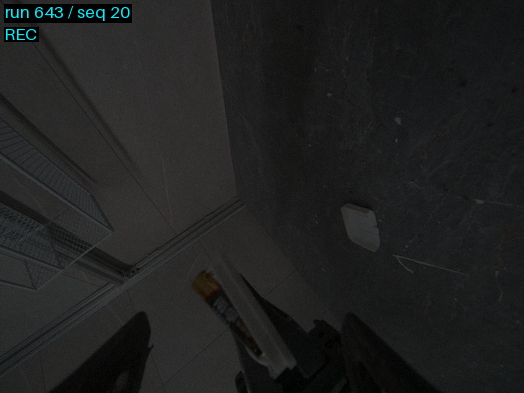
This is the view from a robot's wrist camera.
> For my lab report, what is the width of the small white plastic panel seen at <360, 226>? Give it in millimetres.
38 millimeters.
